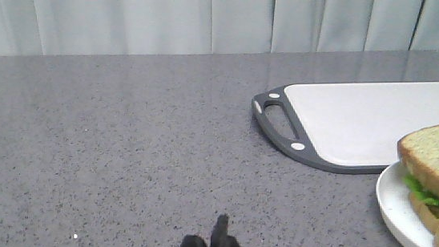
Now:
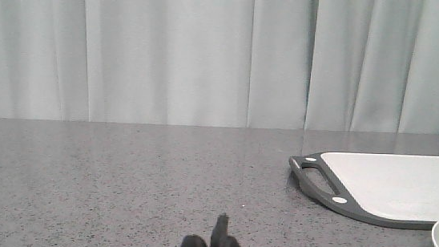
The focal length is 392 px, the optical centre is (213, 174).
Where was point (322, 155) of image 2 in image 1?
[285, 90]
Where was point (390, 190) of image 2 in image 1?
[347, 129]
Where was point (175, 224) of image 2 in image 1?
[141, 185]
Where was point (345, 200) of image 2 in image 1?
[303, 146]
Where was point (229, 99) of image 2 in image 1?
[191, 24]
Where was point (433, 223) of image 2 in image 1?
[381, 169]
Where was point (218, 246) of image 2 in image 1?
on the gripper
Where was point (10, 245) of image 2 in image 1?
out of view
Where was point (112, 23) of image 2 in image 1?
out of view
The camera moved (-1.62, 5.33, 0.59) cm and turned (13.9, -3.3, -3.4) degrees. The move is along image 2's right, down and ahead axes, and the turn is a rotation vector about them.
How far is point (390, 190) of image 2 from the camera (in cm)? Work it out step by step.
Match in image 1: (347, 129)
Lens distortion: small
Without the rotation = (347, 129) rotated by (-13.9, 3.3, 3.4) degrees = (373, 234)
Shift in y = 234 - 190 = 44 px
Pixels from centre = 234 - 174 = 60 px
Depth = (focal length * move down - pixels from centre * move ahead) / shift = (392 * 5.33 - 60 * 0.59) / 44 = (2089.36 - 35.4) / 44 = 2053.96 / 44 = 46.7 cm
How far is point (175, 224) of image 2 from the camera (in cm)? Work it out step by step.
Match in image 1: (141, 185)
Lens distortion: small
Without the rotation = (141, 185) rotated by (-13.9, 3.3, 3.4) degrees = (159, 278)
Shift in y = 278 - 224 = 54 px
Pixels from centre = 278 - 174 = 104 px
Depth = (focal length * move down - pixels from centre * move ahead) / shift = (392 * 5.33 - 104 * 0.59) / 54 = (2089.36 - 61.36) / 54 = 2028 / 54 = 37.6 cm
